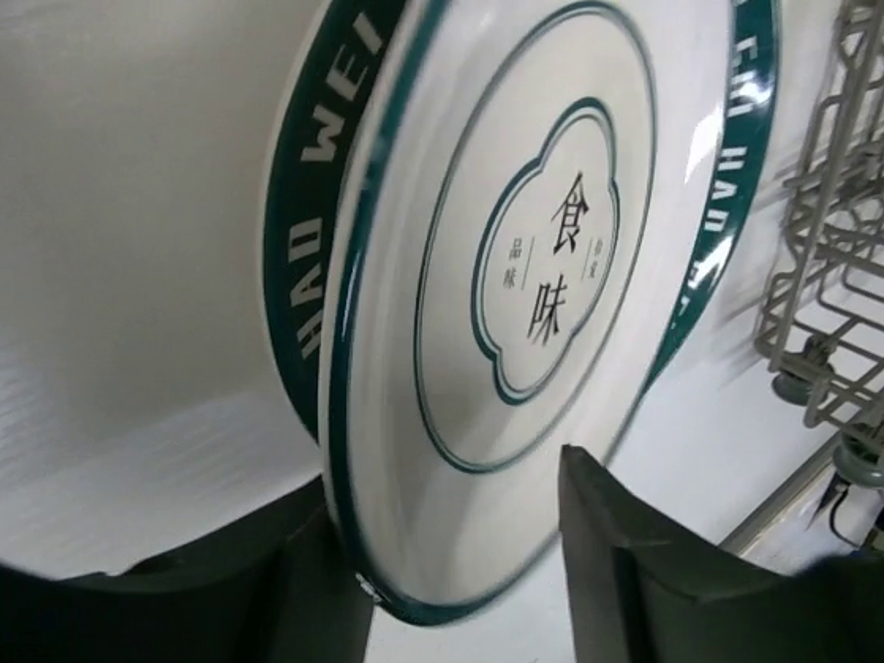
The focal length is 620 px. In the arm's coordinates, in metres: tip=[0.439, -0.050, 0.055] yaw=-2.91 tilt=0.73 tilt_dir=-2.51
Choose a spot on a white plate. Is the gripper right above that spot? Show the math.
White plate: pixel (538, 157)
Where the gripper would land: (472, 455)
Error right in the picture ≈ 0.025 m
Error up in the picture ≈ 0.064 m
Picture right, in the arm's axes = (cos(yaw), sin(yaw)) = (cos(-2.91), sin(-2.91)) = (-0.973, -0.230)
Picture up, in the arm's axes = (-sin(yaw), cos(yaw)) = (0.230, -0.973)
Move = error right * picture right + error up * picture up = 0.025 * (-0.973, -0.230) + 0.064 * (0.230, -0.973) = (-0.010, -0.068) m
Goal = tip + move = (0.439, -0.050) + (-0.010, -0.068) = (0.429, -0.118) m
Length of the move = sqrt((-0.010)^2 + (-0.068)^2) = 0.069 m
Lined up (within 0.02 m)? 0.069 >= 0.02, so no
